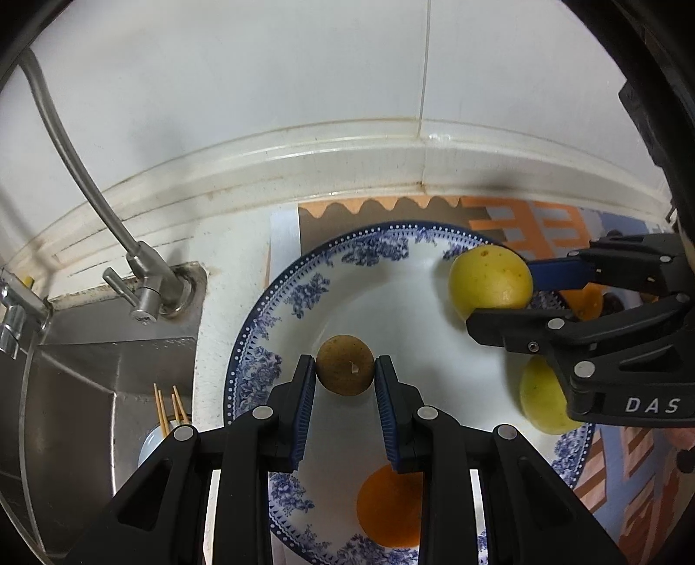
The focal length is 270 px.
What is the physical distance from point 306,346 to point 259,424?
0.072m

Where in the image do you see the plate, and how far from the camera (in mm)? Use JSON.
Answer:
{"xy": [278, 313], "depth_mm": 146}

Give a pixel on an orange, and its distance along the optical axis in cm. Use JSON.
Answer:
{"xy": [388, 506], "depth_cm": 7.5}

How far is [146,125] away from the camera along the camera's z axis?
138mm

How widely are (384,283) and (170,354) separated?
163mm

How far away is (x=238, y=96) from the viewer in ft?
0.474

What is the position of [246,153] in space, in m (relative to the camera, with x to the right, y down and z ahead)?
(-0.079, -0.115, 0.184)

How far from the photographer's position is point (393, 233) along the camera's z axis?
0.173 meters

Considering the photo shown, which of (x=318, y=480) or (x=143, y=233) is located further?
(x=143, y=233)

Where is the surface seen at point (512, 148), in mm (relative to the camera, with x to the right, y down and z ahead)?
(164, -143, 193)

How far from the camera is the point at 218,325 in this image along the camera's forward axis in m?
0.159

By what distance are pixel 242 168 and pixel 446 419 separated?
0.703 ft

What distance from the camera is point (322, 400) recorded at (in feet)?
0.416

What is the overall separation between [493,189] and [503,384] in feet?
0.613

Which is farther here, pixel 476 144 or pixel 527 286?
pixel 476 144

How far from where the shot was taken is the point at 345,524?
3.49 inches

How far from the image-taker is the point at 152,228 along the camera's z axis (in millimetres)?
208

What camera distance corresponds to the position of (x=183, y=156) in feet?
0.574

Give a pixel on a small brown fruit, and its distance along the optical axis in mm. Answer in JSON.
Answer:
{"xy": [345, 371], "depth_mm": 107}
